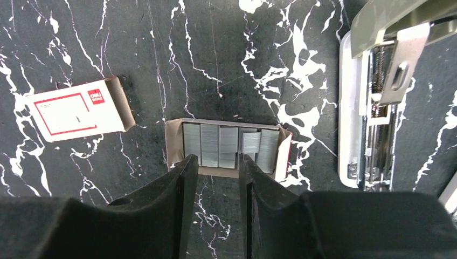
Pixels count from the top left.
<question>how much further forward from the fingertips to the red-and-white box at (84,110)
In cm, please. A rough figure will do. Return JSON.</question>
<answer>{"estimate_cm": 3}</answer>
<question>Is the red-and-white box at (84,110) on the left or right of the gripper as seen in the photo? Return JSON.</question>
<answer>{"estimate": "left"}</answer>
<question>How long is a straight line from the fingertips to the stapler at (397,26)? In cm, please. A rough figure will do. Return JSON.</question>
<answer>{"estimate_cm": 11}</answer>
